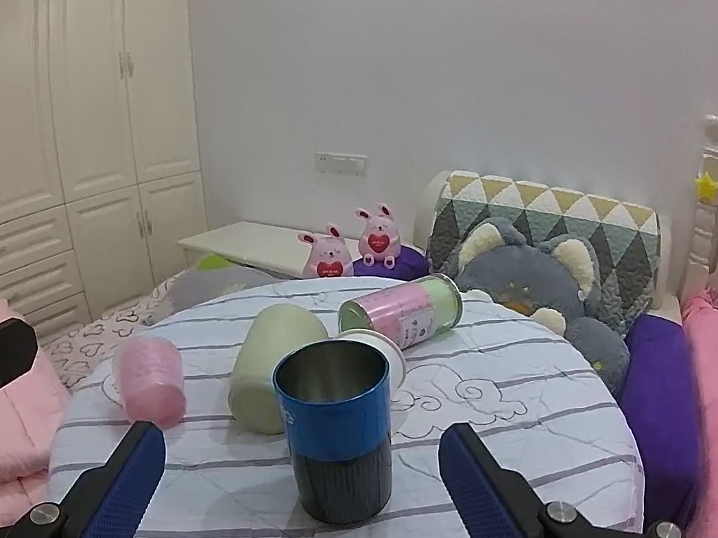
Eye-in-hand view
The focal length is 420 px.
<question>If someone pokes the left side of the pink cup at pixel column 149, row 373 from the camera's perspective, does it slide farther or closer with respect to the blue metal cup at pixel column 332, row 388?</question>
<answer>closer</answer>
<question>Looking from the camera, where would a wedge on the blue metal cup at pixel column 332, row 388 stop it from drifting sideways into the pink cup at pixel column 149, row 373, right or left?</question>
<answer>left</answer>
